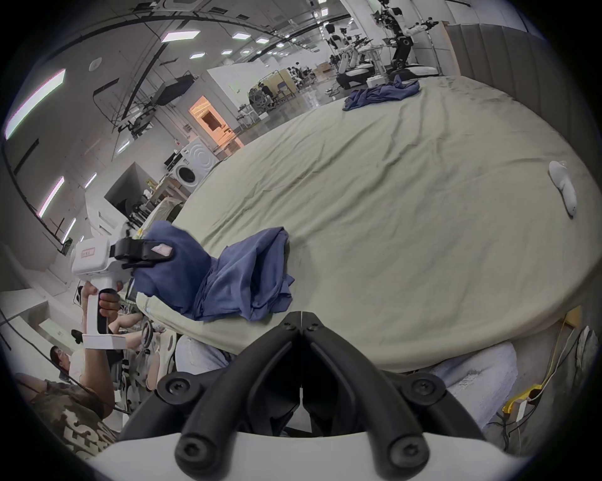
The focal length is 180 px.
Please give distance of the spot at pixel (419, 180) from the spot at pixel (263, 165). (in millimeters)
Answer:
535 millimeters
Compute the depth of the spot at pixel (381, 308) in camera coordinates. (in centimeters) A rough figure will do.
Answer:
18 centimeters
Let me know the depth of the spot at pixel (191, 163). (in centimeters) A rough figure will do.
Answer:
234 centimeters
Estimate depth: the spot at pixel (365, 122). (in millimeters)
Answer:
458 millimeters
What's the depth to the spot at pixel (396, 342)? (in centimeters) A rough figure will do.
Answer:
15 centimeters
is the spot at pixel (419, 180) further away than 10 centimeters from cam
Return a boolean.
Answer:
true
